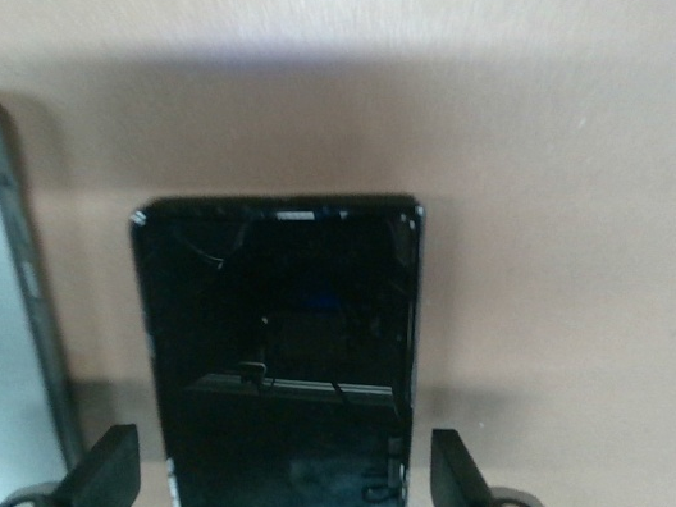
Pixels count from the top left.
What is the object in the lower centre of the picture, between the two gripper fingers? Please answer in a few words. A black phone
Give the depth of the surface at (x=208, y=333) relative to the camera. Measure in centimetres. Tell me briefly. Roughly 12.4 cm from the viewpoint.
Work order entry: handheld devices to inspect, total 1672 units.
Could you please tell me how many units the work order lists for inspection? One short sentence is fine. The work order lists 1672 units for inspection.
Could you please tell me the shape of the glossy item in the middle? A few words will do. Rectangular with slightly rounded corners
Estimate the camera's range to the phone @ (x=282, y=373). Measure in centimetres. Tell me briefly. About 12.8 cm from the camera.
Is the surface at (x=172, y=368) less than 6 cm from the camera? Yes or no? no
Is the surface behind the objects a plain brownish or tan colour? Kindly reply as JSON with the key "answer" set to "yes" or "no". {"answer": "yes"}
